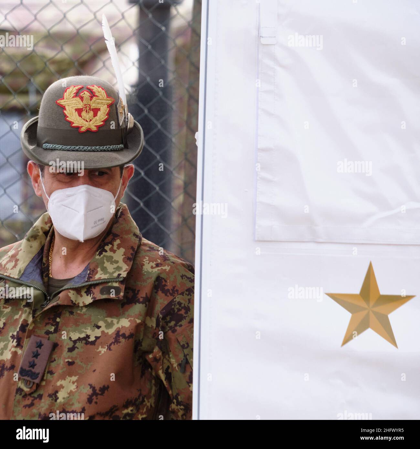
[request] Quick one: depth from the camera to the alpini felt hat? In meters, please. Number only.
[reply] 1.63
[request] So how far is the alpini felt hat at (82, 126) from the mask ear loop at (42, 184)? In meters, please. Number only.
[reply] 0.15
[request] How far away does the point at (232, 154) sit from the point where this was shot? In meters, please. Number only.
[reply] 1.38
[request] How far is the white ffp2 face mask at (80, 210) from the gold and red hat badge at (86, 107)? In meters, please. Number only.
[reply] 0.23
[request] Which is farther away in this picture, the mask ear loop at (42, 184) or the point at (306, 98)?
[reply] mask ear loop at (42, 184)
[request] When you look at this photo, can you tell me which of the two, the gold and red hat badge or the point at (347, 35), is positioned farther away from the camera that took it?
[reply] gold and red hat badge
